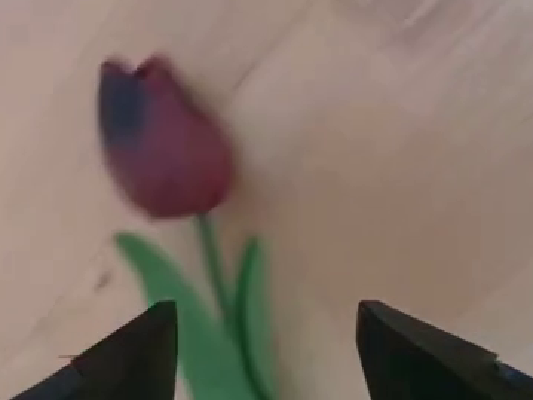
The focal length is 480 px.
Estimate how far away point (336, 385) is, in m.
0.152
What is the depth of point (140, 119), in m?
0.121
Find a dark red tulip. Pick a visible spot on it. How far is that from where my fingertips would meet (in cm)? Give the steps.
Where the fingertips would meet: pixel (268, 331), depth ~ 11.0 cm
Dark red tulip: pixel (164, 139), depth ~ 12.2 cm
Forward = object depth - fingertip depth = 12.2 - 11.0 = 1.2 cm
Right of the fingertips ~ -2.5 cm
Down from the fingertips ~ -4.6 cm
Straight-line distance = sqrt(forward**2 + right**2 + down**2) = sqrt(1.2**2 + (-2.5)**2 + (-4.6)**2) = 5.4 cm
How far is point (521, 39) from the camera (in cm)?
12.6
